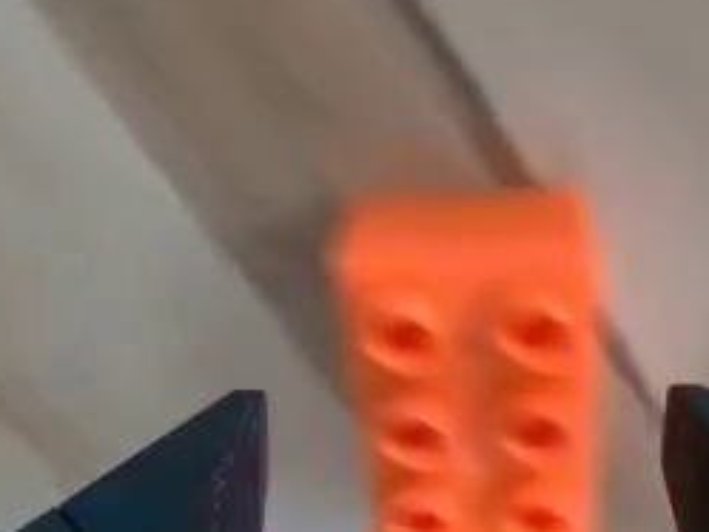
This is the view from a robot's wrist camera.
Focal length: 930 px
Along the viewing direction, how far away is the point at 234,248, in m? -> 0.135 m
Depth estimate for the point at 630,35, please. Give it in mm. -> 114 mm
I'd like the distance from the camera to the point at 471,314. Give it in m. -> 0.108 m
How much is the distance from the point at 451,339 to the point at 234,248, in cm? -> 4.0 cm
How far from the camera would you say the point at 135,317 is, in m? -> 0.143 m
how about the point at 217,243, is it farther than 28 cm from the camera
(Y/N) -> N
